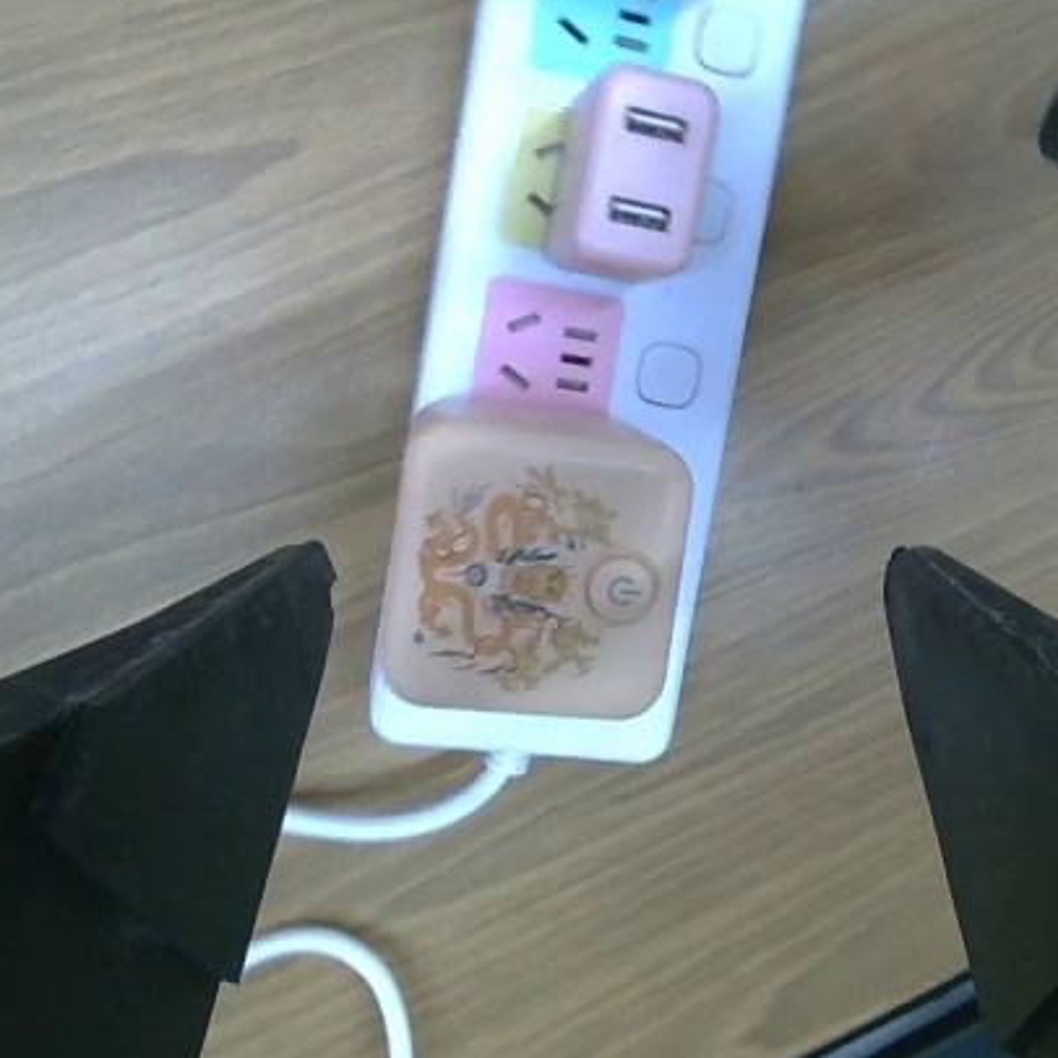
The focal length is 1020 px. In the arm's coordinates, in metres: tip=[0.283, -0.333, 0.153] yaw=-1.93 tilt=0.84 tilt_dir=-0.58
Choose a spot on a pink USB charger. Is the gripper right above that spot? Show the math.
Pink USB charger: at (639, 173)
Spot straight below the gripper: (560, 522)
Error right in the picture ≈ 0.018 m
Error up in the picture ≈ 0.068 m
Picture right, in the arm's axes = (cos(yaw), sin(yaw)) = (cos(-1.93), sin(-1.93)) = (-0.352, -0.936)
Picture up, in the arm's axes = (-sin(yaw), cos(yaw)) = (0.936, -0.352)
Move = error right * picture right + error up * picture up = 0.018 * (-0.352, -0.936) + 0.068 * (0.936, -0.352) = (0.057, -0.041) m
Goal = tip + move = (0.283, -0.333) + (0.057, -0.041) = (0.340, -0.374) m
Distance to move = sqrt(0.057^2 + (-0.041)^2) = 0.070 m
Lined up (within 0.02 m)? 0.070 >= 0.02, so no
